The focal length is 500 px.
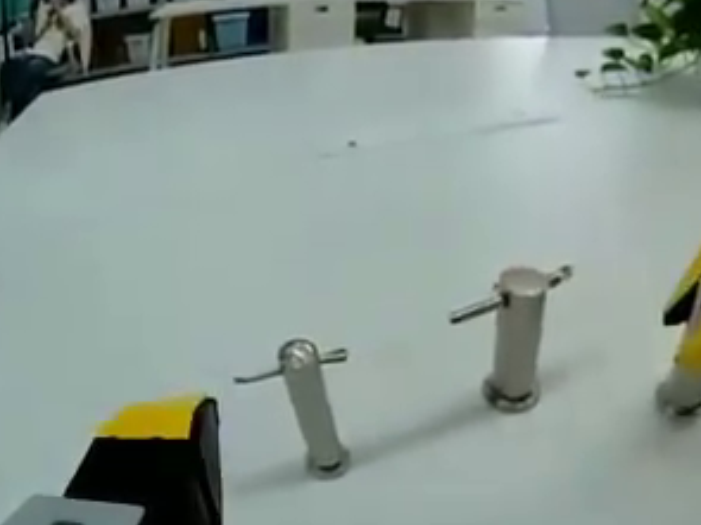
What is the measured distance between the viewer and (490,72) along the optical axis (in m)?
0.78

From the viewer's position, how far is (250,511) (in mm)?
179

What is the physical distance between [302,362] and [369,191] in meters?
0.26

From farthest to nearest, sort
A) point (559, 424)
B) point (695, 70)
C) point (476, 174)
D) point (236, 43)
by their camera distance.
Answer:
point (236, 43) → point (695, 70) → point (476, 174) → point (559, 424)

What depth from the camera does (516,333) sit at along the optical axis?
0.19 metres

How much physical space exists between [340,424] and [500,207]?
0.23 m

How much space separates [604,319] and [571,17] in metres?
1.29

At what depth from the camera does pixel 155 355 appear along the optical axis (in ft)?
0.84

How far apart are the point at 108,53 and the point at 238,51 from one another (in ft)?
4.90

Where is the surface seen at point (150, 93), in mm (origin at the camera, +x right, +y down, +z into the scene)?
(-341, -254, 751)

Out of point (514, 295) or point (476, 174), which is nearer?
point (514, 295)

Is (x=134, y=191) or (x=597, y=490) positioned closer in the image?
(x=597, y=490)

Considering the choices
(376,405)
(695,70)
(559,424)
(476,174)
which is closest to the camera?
(559,424)

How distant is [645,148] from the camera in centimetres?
46.6

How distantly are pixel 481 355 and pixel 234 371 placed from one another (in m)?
0.12

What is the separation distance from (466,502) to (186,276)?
219 millimetres

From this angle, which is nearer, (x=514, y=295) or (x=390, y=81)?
(x=514, y=295)

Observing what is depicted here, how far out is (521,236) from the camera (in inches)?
13.08

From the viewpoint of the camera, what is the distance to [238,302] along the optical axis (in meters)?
0.29

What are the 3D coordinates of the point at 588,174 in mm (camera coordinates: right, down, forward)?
(213, -78, 413)

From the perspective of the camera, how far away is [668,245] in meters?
0.30

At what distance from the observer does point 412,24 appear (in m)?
3.59

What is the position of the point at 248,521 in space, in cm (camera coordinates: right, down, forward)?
(-4.5, 9.9, 17.5)
